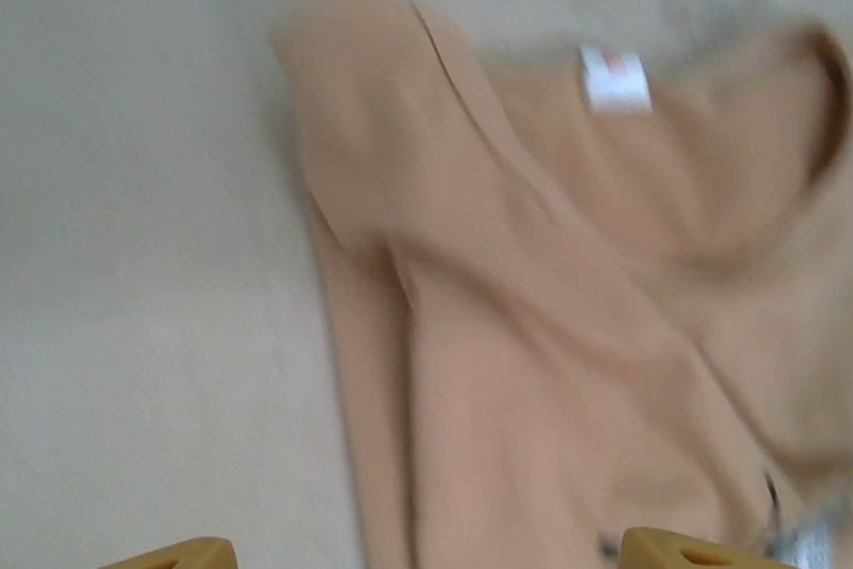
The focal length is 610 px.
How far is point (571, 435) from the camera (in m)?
0.211
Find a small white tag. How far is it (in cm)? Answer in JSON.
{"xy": [615, 78], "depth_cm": 22.2}
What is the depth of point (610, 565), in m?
0.215
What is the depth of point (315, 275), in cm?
20.3
